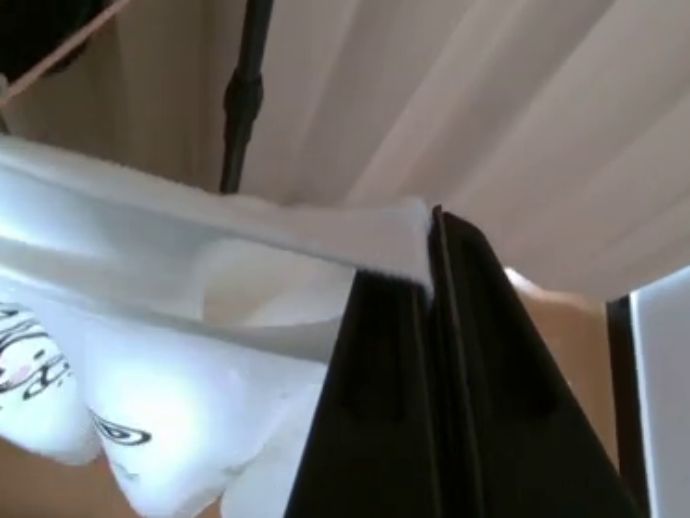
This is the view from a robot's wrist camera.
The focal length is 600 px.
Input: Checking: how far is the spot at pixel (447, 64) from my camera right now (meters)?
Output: 0.840 meters
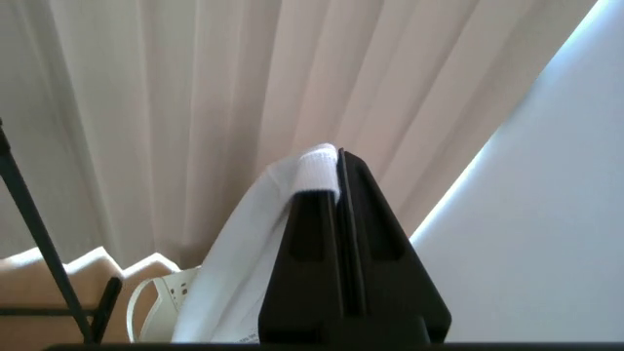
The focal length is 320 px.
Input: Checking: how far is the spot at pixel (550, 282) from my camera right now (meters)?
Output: 0.629 meters
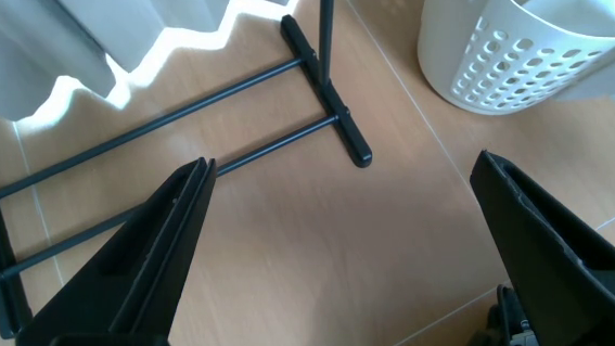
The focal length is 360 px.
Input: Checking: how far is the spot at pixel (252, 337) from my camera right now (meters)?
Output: 0.646 meters
